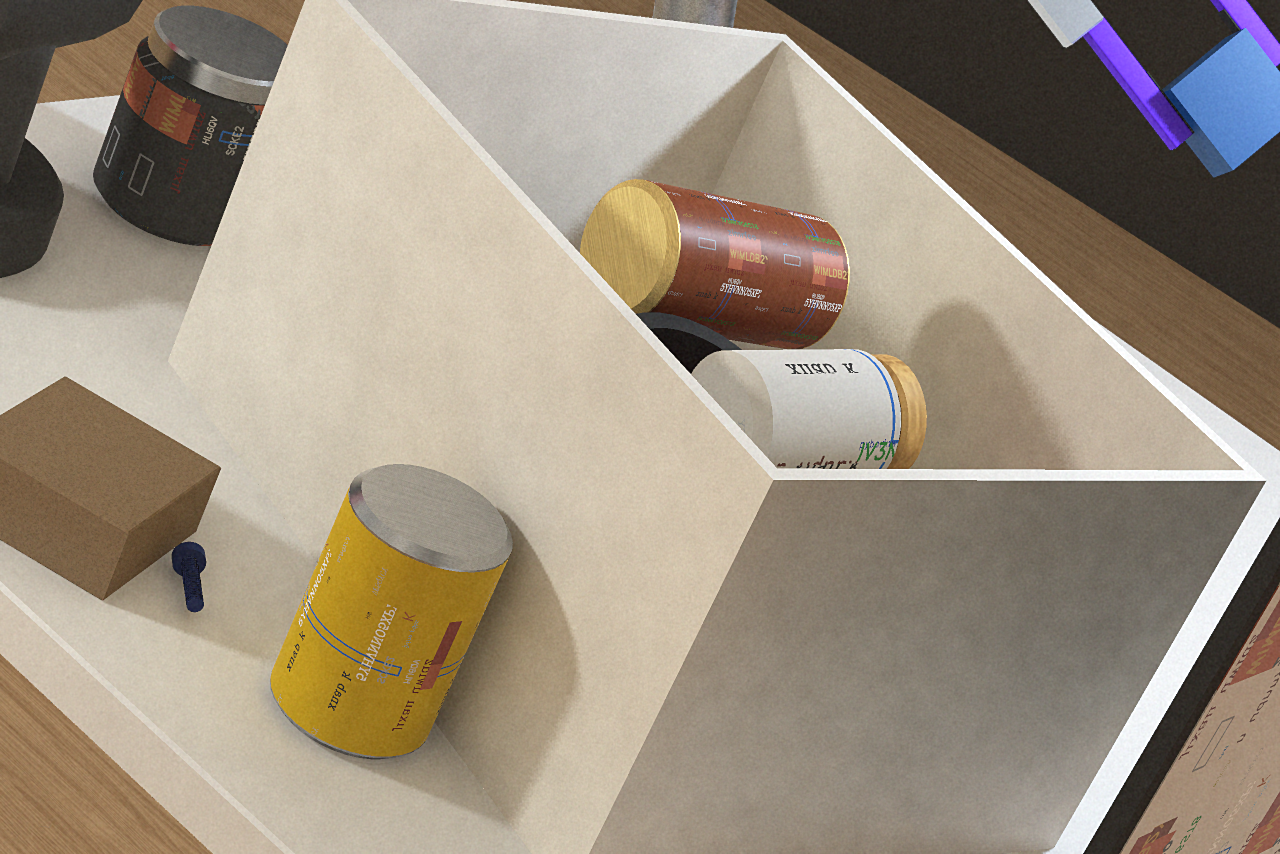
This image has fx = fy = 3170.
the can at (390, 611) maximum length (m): 0.13
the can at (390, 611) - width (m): 0.07
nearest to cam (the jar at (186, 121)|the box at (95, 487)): box
